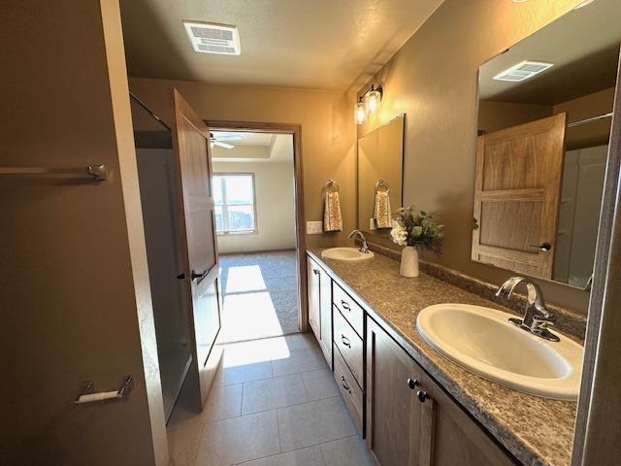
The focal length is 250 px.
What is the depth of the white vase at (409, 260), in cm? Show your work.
Opposite edges: (409, 246), (409, 277)
True size ≈ 19.5 cm
Apparent size = 277 − 246 = 31 px
Distance from the camera = focal length × true size ÷ apparent size = 250 × 19.5 ÷ 31 = 157.3 cm
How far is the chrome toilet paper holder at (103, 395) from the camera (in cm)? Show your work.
Opposite edges: (78, 395), (131, 386)
True size ≈ 22.5 cm
Apparent size = √((131 − 78)² + (395 − 386)²) = 54 px
Distance from the camera = focal length × true size ÷ apparent size = 250 × 22.5 ÷ 54 = 104.2 cm
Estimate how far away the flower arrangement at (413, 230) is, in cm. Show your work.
Opposite edges: (391, 226), (443, 237)
True size ≈ 30.7 cm
Apparent size = √((443 − 391)² + (237 − 226)²) = 53 px
Distance from the camera = focal length × true size ÷ apparent size = 250 × 30.7 ÷ 53 = 144.8 cm
